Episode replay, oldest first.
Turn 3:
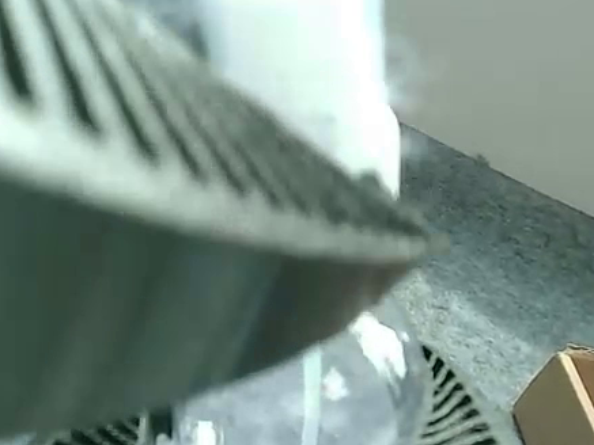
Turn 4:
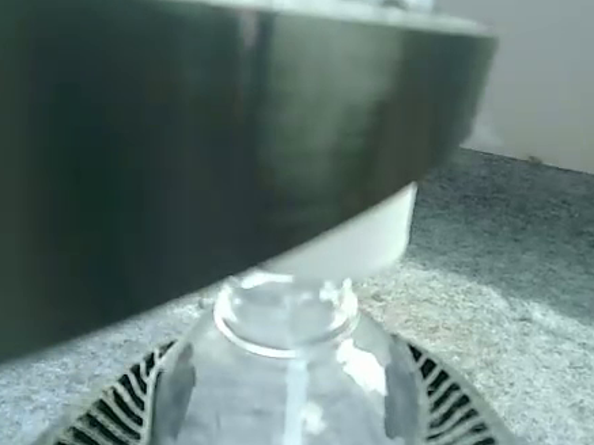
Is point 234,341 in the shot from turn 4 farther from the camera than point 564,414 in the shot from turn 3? Nope.
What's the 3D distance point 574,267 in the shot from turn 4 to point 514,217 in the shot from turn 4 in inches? Around 2.1 in.
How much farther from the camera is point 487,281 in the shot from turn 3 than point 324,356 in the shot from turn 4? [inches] 9.8 in.
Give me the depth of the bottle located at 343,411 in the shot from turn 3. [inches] Around 3.9 in.
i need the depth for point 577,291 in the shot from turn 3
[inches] Around 14.6 in.
